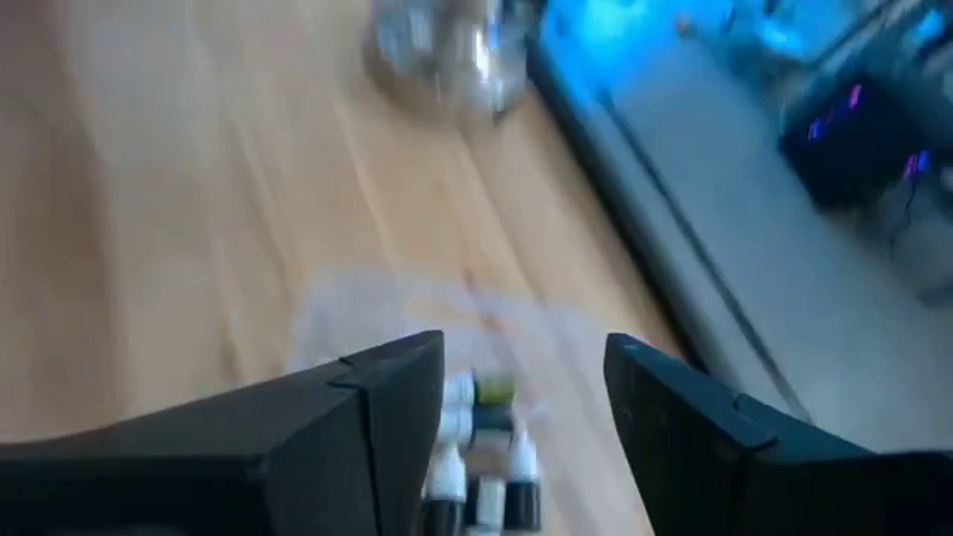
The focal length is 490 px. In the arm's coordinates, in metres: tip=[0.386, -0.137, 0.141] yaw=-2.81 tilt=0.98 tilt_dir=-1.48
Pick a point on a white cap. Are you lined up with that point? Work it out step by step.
White cap: pixel (448, 475)
Spot straight below the gripper: (397, 476)
Offset right in the picture ≈ 0.020 m
Offset up in the picture ≈ -0.001 m
Picture right, in the arm's axes = (cos(yaw), sin(yaw)) = (cos(-2.81), sin(-2.81)) = (-0.946, -0.326)
Picture up, in the arm's axes = (-sin(yaw), cos(yaw)) = (0.326, -0.946)
Move = offset right · picture right + offset up · picture up = 0.020 · (-0.946, -0.326) + (-0.001) · (0.326, -0.946) = (-0.019, -0.006) m
New position = tip + move = (0.386, -0.137) + (-0.019, -0.006) = (0.367, -0.143) m
Distance to move = √((-0.019)² + (-0.006)²) = 0.01992 m
Lined up (within 0.02 m)? 0.01992 < 0.02, so yes
